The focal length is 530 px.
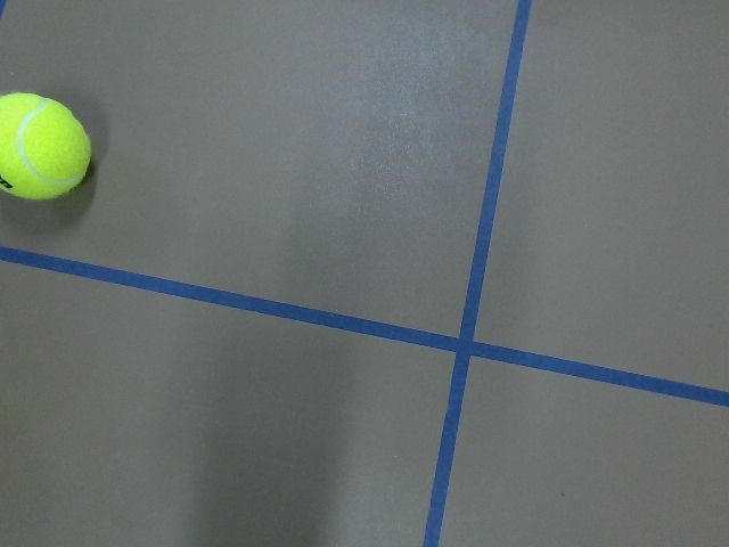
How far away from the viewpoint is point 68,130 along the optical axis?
1.109 feet

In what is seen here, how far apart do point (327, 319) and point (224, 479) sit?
0.417 ft

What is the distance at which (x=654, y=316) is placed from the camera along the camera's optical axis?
37.5 cm

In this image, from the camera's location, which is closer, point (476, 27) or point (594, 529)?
point (594, 529)

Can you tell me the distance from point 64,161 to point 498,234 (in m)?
0.30

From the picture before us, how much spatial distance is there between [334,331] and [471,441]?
121 mm

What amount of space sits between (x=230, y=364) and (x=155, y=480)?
0.297ft

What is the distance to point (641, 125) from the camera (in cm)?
39.7

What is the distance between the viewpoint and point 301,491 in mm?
354

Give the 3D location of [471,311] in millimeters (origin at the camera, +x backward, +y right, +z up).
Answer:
(-374, 76, -29)

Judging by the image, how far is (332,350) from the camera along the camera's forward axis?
368 mm

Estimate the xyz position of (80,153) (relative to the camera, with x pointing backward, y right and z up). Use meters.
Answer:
(-0.347, -0.188, 0.078)

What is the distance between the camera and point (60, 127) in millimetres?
334

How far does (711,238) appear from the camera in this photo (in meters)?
0.39

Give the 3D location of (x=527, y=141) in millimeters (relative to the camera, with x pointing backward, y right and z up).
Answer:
(-394, 122, 97)

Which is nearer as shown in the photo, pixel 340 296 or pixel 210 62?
pixel 340 296

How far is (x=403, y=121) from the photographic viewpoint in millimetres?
396

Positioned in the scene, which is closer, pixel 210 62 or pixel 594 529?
pixel 594 529

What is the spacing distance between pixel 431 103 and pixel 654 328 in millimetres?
231

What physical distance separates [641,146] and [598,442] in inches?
8.66

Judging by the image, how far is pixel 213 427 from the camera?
35.9 cm
